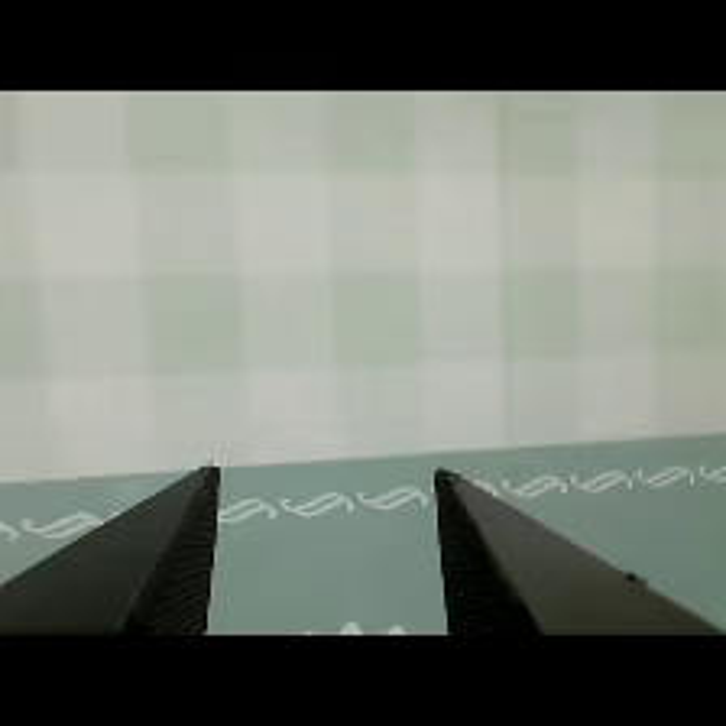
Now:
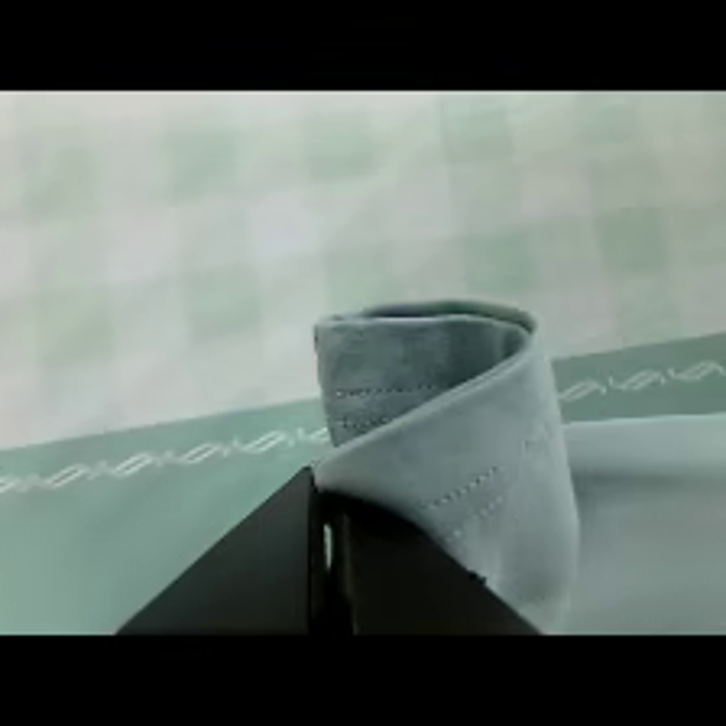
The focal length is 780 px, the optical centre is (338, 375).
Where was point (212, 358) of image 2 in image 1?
[130, 395]
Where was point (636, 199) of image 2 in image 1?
[670, 248]
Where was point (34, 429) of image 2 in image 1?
out of view
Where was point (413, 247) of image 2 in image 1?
[406, 275]
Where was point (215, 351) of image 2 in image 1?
[135, 387]
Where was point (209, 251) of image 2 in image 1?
[138, 246]
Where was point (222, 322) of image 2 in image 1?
[147, 348]
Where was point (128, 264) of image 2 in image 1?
[19, 250]
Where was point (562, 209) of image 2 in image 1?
[587, 249]
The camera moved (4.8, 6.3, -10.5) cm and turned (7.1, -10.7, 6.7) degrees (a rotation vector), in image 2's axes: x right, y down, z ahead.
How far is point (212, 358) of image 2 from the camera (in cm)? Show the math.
Same point in image 1: (130, 395)
Lens distortion: small
Without the rotation = (130, 395) rotated by (-7.1, 10.7, -6.7) degrees = (288, 506)
Disparity in y = 506 − 358 = 148 px
Pixels from centre = 506 − 375 = 131 px
Depth = (focal length × move down − pixels from centre × move ahead) ÷ disparity = (780 × 6.3 − 131 × (-10.5)) ÷ 148 = (4914 − (-1375.5)) ÷ 148 = 6289.5 ÷ 148 = 42.5 cm
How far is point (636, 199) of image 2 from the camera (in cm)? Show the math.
Same point in image 1: (670, 248)
Lens distortion: small
Without the rotation = (670, 248) rotated by (-7.1, 10.7, -6.7) degrees = (838, 288)
Disparity in x = 838 − 636 = 202 px
Pixels from centre = 838 − 338 = 500 px
Depth = (focal length × move right − pixels from centre × move ahead) ÷ disparity = (780 × 4.8 − 500 × (-10.5)) ÷ 202 = (3744 − (-5250)) ÷ 202 = 8994 ÷ 202 = 44.5 cm
